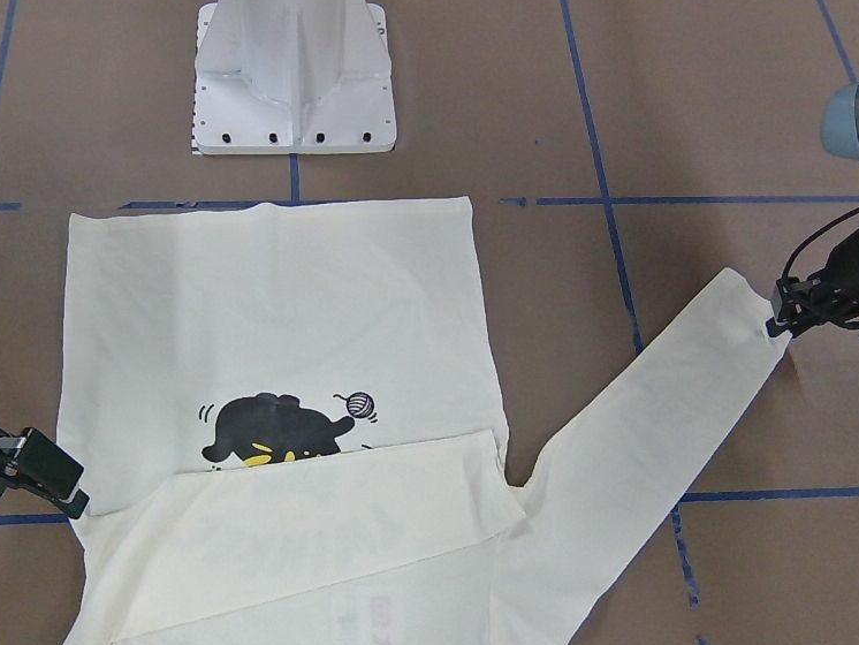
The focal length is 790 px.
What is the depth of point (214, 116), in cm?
102.7
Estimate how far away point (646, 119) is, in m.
1.082
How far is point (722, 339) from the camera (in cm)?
94.1
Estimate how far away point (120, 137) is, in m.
1.022
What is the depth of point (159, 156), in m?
1.016
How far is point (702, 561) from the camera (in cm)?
83.0
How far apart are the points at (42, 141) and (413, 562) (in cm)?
70.6
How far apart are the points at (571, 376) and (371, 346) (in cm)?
23.3
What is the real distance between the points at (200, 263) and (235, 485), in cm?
29.1
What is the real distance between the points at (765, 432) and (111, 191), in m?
0.827
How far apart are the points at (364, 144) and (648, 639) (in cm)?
67.9
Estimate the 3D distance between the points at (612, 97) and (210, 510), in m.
0.790
